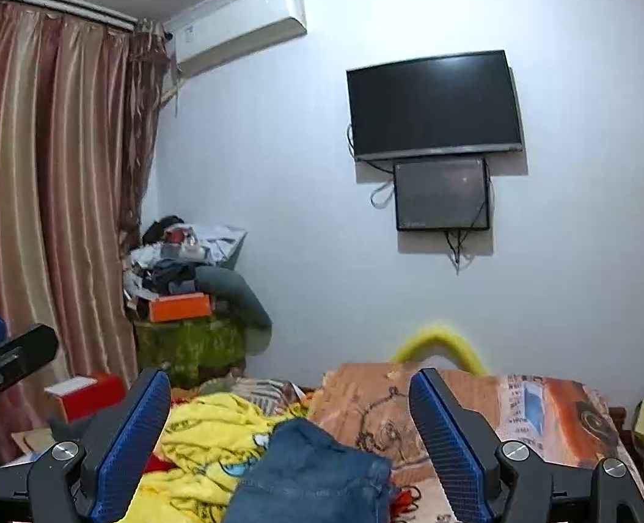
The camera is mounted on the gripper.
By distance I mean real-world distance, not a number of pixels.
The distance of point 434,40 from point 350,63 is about 16.6 in.
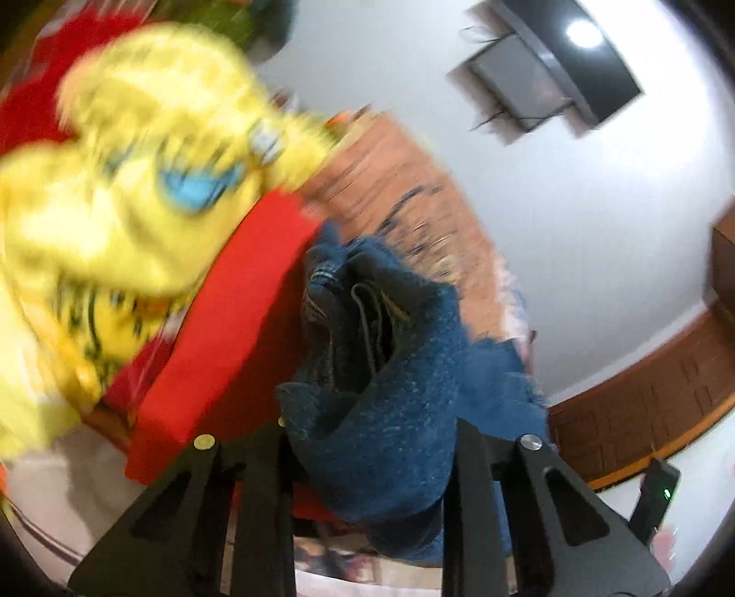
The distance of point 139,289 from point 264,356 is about 3.4 in.
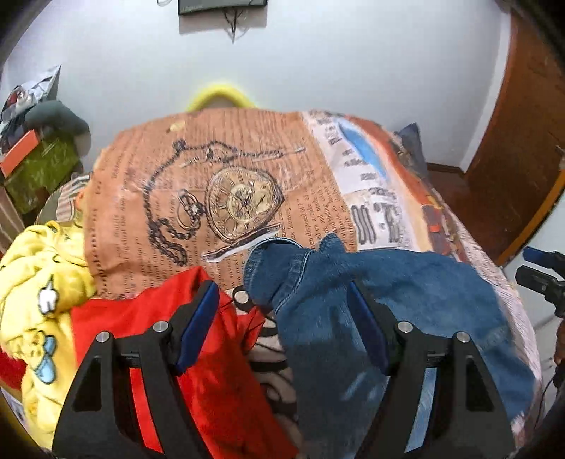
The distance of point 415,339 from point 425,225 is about 13.7 in.
